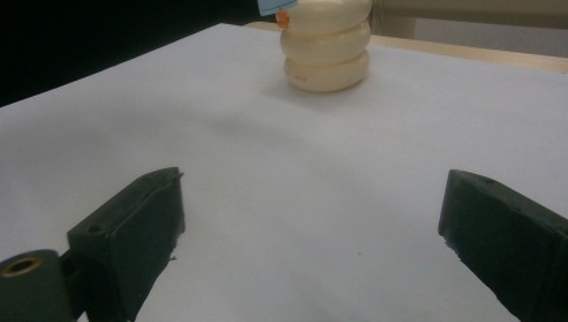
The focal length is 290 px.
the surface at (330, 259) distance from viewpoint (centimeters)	18
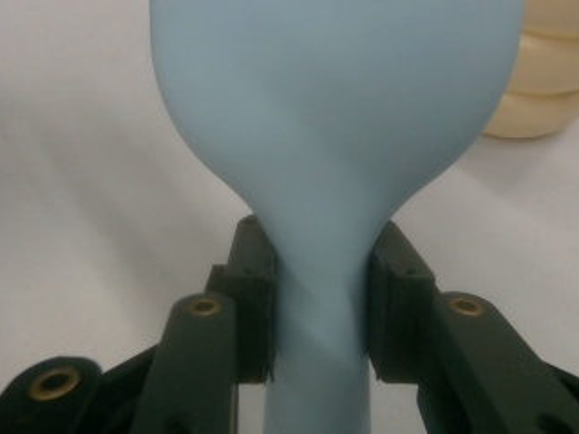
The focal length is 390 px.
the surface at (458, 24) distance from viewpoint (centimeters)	7
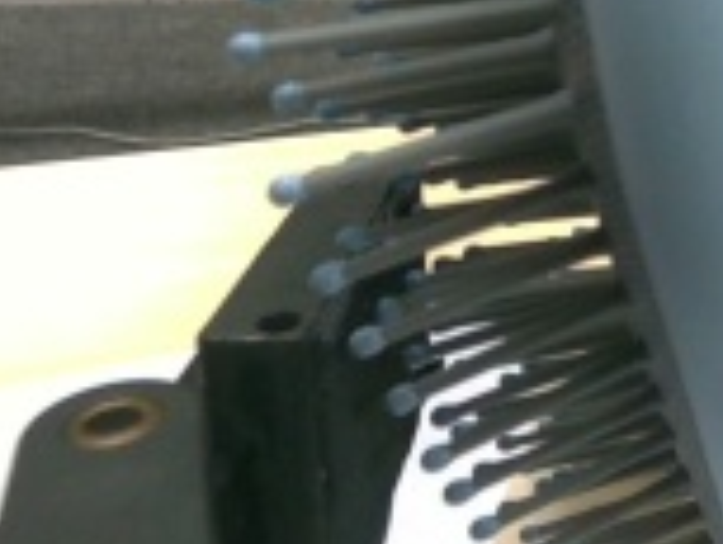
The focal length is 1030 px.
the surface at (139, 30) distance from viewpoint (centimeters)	151
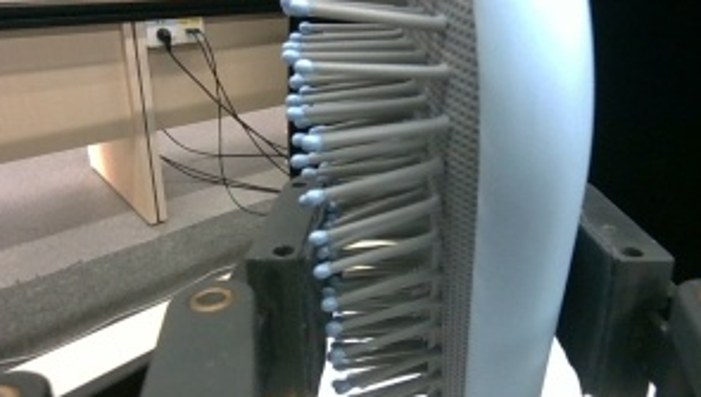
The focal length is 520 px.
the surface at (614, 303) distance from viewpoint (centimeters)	8
